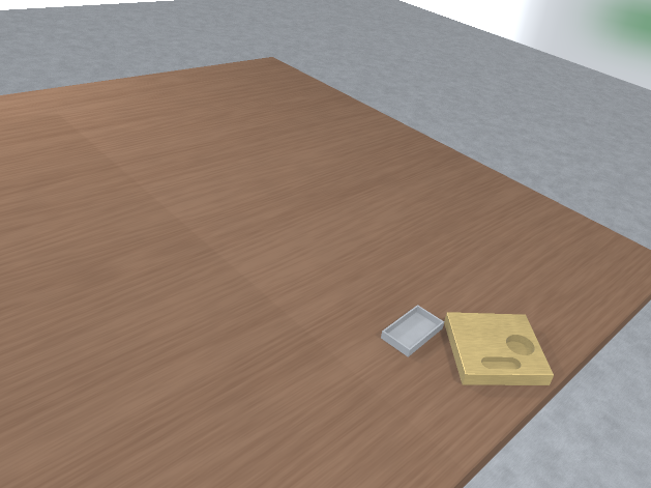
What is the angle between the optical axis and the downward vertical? 55 deg
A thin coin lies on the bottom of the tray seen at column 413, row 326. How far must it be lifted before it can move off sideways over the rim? 1 cm
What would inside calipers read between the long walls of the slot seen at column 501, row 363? 2 cm
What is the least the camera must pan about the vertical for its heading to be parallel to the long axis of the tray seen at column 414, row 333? 41 deg
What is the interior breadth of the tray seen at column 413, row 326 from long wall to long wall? 4 cm
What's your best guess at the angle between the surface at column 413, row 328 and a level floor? 0 deg
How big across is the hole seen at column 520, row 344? 4 cm
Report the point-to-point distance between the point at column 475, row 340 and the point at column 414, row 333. 8 cm
